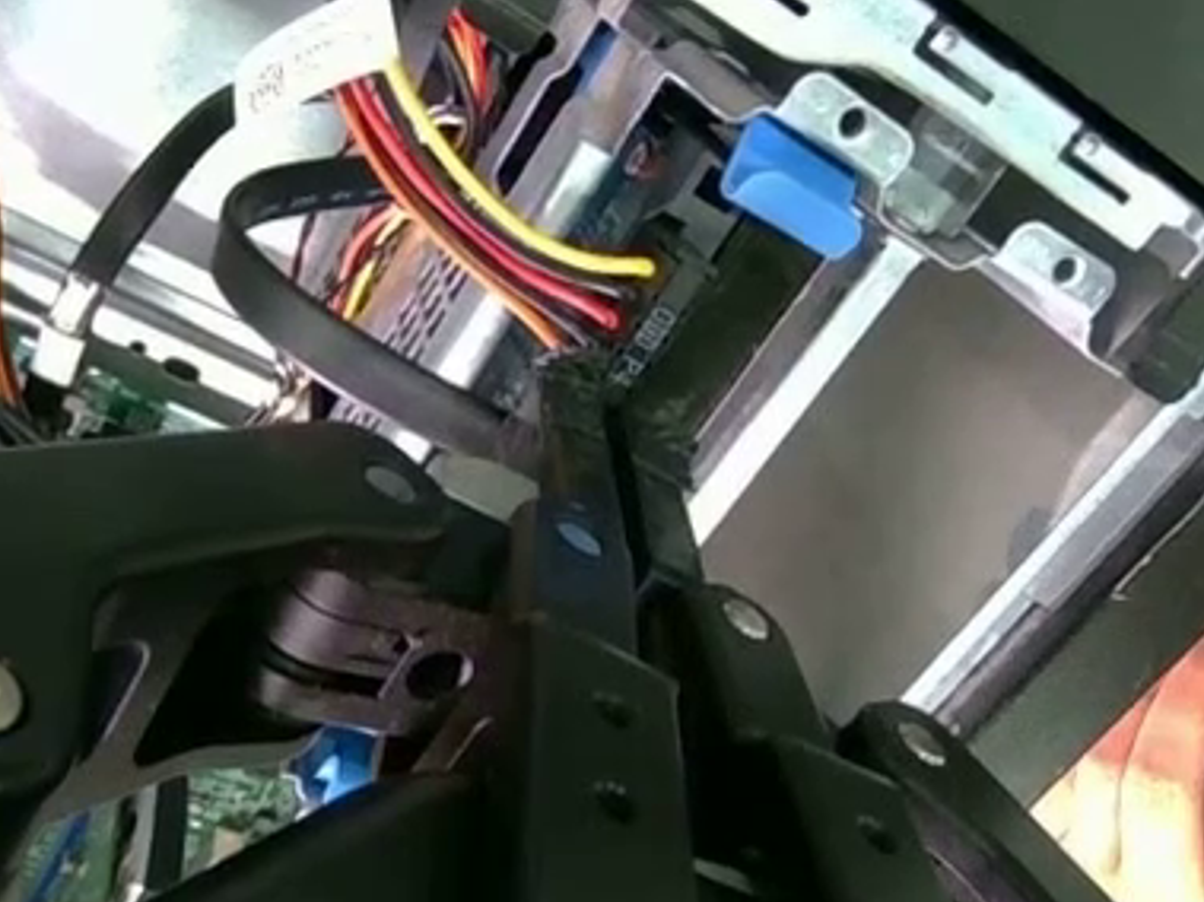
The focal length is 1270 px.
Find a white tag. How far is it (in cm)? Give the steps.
Pixel: (347, 39)
Edge pixels: (235, 112), (392, 9)
Apparent size = √((392 − 235)² + (112 − 9)²) = 188 px
Physical size ≈ 2.5 cm
Depth = focal length × physical size / apparent size = 1270 × 2.5 / 188 = 16.9 cm
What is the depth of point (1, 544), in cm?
8.2
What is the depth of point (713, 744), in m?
0.107
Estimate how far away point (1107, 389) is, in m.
0.187
